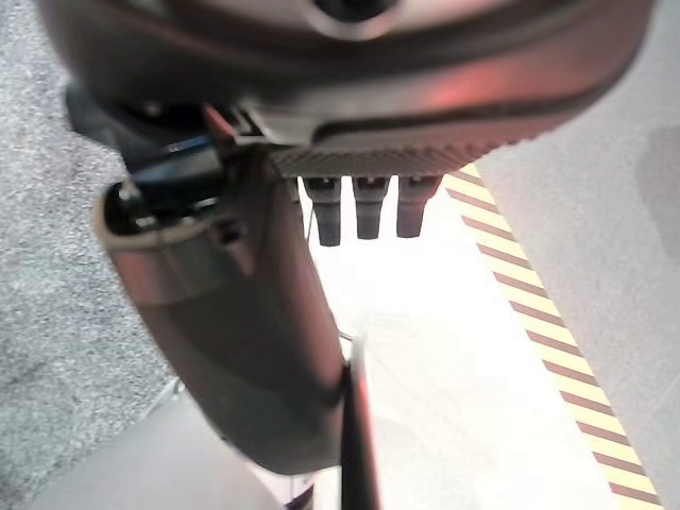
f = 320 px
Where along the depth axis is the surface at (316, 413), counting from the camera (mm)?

82 mm

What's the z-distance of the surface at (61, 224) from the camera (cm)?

52.4 cm

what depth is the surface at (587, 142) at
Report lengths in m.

0.625 m

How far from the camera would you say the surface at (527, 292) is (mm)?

545 mm

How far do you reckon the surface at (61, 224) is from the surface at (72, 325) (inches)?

6.6 in

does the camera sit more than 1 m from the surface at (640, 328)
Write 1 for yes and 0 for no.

0

